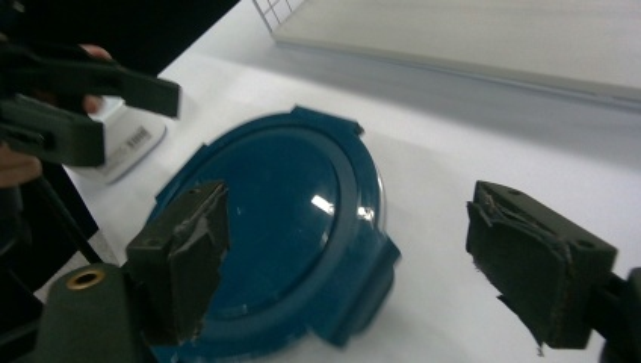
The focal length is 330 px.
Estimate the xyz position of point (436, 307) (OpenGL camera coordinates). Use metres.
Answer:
(0.064, -0.070, -0.181)

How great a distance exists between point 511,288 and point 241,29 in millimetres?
488

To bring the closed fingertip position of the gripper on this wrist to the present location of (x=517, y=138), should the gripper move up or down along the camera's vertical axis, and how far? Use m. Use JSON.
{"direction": "up", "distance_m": 0.035}

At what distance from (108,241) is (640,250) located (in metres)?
0.397

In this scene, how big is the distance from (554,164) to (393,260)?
13.1 cm

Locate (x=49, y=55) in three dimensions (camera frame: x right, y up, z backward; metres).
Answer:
(-0.170, 0.079, -0.204)

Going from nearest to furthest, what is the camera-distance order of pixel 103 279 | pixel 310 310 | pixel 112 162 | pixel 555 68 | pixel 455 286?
pixel 103 279 < pixel 310 310 < pixel 455 286 < pixel 555 68 < pixel 112 162

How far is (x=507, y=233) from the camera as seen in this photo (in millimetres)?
77

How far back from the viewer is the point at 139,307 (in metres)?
0.064

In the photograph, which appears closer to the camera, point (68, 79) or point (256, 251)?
point (256, 251)

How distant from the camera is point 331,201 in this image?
0.517 feet

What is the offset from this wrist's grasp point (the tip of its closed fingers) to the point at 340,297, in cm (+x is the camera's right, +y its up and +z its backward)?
(0.0, -4.0, -2.0)

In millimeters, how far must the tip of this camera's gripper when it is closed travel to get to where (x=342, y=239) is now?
39

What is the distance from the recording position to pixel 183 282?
0.069 meters

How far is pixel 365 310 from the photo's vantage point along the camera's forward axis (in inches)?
5.37

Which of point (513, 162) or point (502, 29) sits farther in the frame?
point (502, 29)

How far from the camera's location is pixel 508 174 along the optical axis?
20.7 centimetres

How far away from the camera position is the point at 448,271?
189mm

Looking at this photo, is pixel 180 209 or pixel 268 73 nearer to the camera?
pixel 180 209

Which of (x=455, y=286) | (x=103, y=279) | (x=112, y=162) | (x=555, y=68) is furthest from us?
(x=112, y=162)

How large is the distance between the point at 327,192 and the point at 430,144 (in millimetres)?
116

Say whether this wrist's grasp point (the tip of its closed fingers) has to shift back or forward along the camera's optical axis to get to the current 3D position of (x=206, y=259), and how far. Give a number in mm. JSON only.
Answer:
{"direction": "back", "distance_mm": 33}

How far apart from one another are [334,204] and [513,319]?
0.354 feet

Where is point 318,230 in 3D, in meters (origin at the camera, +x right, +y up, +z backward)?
(-0.001, -0.023, -0.151)

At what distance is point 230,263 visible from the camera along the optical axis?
16.1 centimetres

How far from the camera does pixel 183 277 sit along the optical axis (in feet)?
0.226

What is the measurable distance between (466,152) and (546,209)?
15.9 cm
